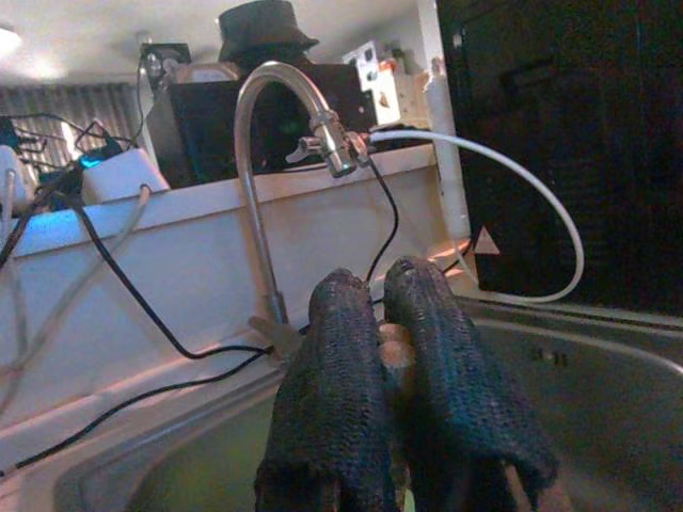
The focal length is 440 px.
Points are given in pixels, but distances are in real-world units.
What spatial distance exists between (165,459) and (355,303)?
0.410 metres

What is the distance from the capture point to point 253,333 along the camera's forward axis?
561mm

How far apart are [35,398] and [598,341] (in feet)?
1.915

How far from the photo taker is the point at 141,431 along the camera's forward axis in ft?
1.457

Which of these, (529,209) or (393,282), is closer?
(393,282)

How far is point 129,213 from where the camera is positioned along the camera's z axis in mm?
446

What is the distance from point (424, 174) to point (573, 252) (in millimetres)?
298

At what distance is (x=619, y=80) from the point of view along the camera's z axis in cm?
42.9

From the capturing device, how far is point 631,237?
0.470m

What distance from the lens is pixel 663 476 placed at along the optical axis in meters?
0.405

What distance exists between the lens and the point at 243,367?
541 millimetres

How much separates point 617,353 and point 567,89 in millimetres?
286

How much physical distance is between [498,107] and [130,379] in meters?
0.545

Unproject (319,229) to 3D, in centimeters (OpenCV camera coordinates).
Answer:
(-3.9, -4.1, 62.1)

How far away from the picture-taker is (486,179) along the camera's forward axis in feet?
1.921

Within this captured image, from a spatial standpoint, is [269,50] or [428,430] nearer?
[428,430]

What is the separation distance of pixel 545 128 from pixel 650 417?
0.321 meters

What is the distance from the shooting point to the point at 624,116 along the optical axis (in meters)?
0.435

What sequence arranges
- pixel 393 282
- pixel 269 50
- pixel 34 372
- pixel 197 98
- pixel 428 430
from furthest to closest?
pixel 269 50, pixel 197 98, pixel 34 372, pixel 393 282, pixel 428 430

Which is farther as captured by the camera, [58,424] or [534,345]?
[534,345]

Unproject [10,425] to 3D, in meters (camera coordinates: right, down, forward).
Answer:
(-0.330, 0.163, 0.423)

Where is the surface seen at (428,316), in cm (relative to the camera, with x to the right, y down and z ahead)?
(1.4, 1.0, 7.3)

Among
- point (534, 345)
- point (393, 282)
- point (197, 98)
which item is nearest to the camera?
point (393, 282)
